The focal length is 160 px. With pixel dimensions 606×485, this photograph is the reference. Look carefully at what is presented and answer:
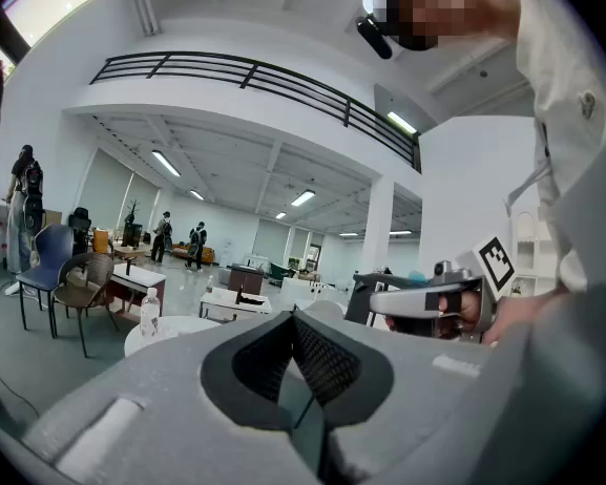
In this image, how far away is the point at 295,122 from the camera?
1.597m

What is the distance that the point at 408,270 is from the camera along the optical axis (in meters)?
4.484

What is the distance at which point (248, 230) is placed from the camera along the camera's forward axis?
5090 mm

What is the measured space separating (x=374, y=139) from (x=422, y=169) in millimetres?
1100

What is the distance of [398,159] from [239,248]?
4.877 metres

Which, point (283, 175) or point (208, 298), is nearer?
point (208, 298)

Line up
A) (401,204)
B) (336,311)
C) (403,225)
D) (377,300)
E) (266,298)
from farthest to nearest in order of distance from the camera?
(403,225) > (401,204) > (266,298) > (336,311) > (377,300)

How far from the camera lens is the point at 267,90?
1615 mm

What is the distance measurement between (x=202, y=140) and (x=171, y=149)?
695 millimetres

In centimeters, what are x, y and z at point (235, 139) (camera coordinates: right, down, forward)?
(-105.5, -164.4, 210.5)

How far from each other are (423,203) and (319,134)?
2108 mm

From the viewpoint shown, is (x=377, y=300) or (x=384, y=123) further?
(x=384, y=123)

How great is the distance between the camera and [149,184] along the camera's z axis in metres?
3.889

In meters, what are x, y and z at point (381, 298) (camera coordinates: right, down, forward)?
(0.087, 0.062, 0.162)

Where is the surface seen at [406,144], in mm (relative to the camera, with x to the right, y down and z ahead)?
(2081, -1907, 2520)

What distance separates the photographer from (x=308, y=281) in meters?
4.494

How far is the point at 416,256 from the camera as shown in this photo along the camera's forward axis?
434.6cm

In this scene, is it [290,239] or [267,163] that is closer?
[267,163]

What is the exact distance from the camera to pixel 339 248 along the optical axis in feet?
18.677

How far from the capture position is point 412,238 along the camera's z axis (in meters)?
4.578

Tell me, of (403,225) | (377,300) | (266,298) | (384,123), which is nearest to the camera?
(377,300)

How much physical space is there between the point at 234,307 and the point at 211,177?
155.68 inches

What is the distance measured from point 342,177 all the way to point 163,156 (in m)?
3.572
